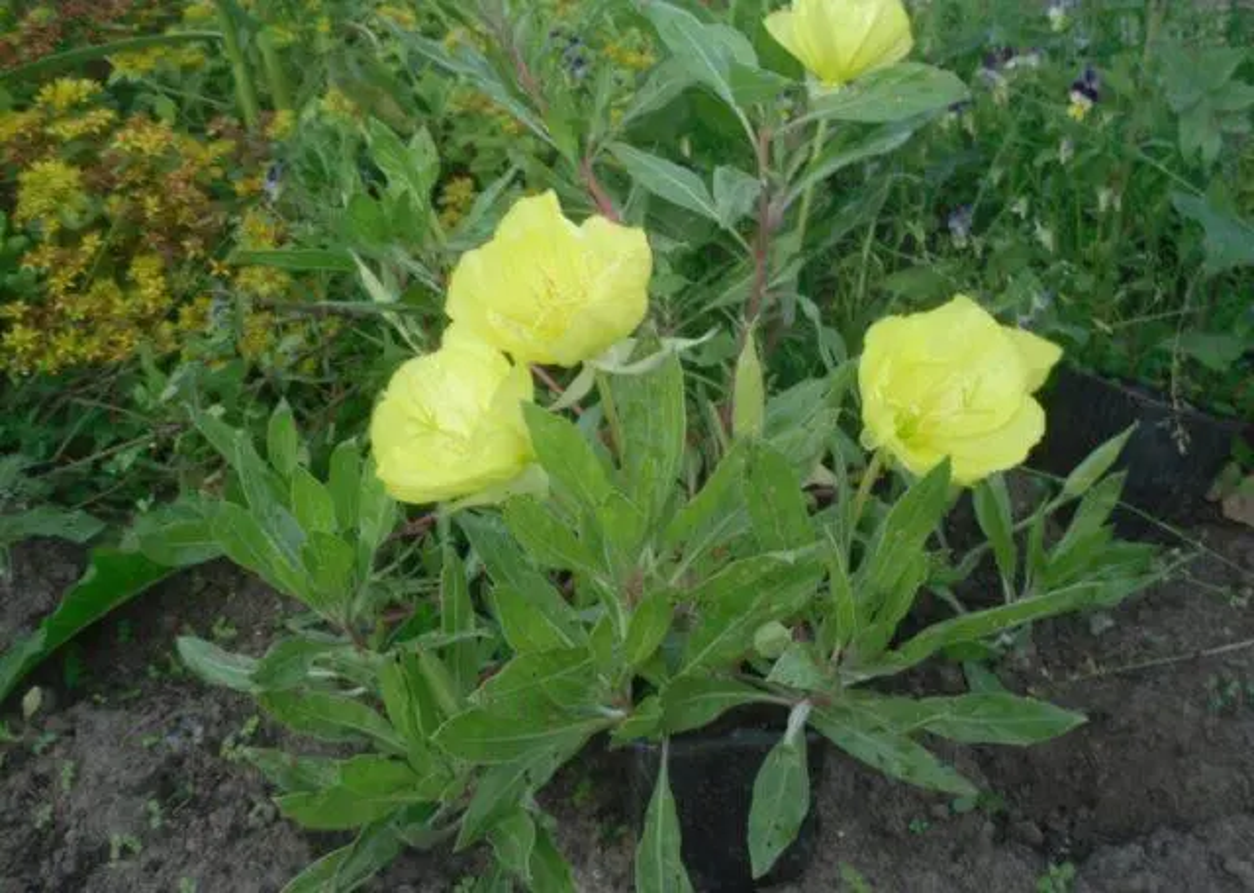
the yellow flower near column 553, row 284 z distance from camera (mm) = 762
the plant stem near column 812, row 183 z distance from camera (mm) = 941
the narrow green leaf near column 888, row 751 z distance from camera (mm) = 866
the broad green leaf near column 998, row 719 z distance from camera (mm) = 873
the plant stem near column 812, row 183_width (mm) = 4
